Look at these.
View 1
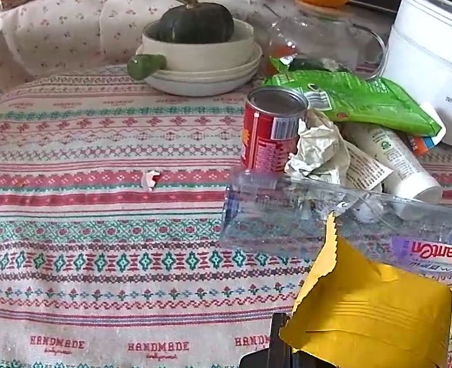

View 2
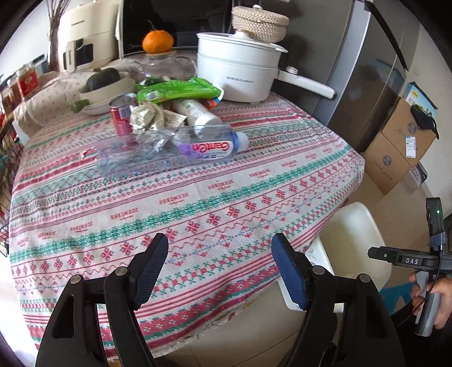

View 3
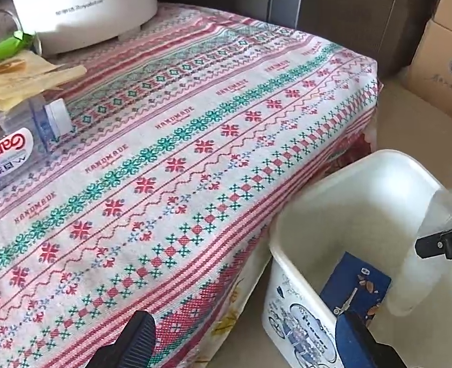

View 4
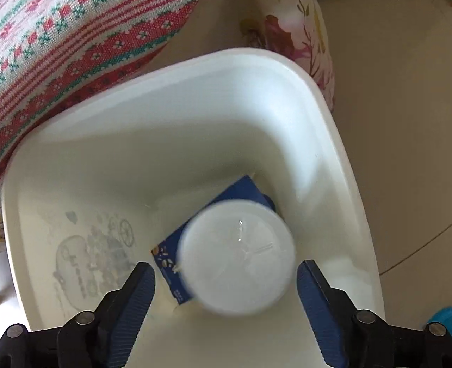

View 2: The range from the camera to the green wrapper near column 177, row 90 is 32 centimetres.
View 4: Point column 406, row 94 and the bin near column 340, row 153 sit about 43 centimetres from each other.
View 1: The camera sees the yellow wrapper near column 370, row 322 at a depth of 8 centimetres.
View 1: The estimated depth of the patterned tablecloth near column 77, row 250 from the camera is 26 centimetres.
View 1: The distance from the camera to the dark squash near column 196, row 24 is 41 centimetres.
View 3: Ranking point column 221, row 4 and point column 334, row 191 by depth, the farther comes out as point column 221, row 4.
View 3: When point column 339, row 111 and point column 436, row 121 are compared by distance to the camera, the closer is point column 339, row 111.
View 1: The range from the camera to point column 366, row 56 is 47 centimetres.
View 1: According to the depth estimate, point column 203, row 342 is 21 centimetres from the camera.
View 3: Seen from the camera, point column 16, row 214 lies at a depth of 21 centimetres.
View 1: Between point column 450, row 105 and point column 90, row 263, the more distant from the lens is point column 450, row 105.
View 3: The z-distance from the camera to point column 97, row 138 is 26 centimetres.
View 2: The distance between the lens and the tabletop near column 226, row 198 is 25 centimetres.
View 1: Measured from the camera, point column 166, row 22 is 42 centimetres away.
